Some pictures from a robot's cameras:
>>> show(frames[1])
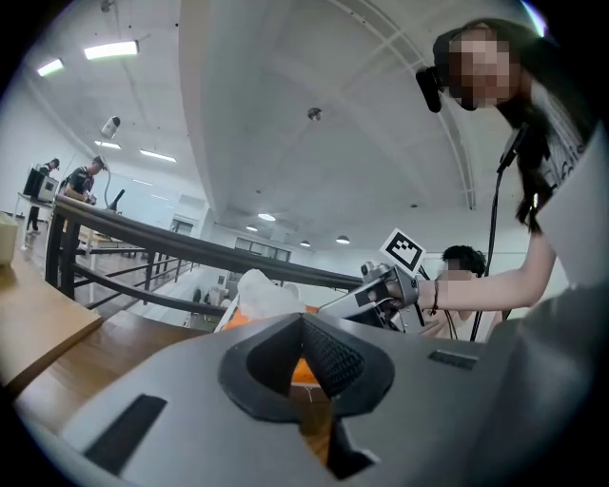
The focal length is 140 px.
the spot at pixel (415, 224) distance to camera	397 centimeters.
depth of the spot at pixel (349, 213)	438 centimeters.
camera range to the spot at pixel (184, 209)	391 centimeters.
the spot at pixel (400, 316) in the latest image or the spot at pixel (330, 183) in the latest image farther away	The spot at pixel (330, 183) in the latest image.
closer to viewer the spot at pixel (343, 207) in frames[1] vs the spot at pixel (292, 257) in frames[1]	The spot at pixel (343, 207) in frames[1].
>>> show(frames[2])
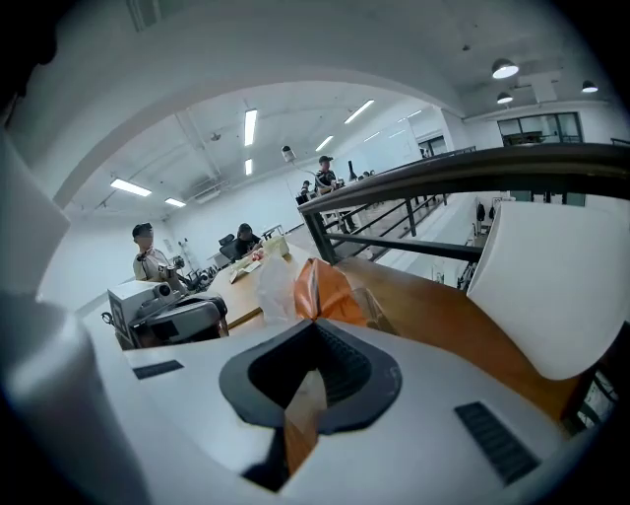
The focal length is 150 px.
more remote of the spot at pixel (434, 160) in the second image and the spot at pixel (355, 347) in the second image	The spot at pixel (434, 160) in the second image.
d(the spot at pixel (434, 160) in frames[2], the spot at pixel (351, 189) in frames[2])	30 centimeters.
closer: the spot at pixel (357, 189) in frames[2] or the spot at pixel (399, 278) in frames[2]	The spot at pixel (399, 278) in frames[2].
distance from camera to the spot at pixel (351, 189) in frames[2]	52 centimeters.
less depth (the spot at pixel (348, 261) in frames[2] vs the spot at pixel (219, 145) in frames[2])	The spot at pixel (348, 261) in frames[2].
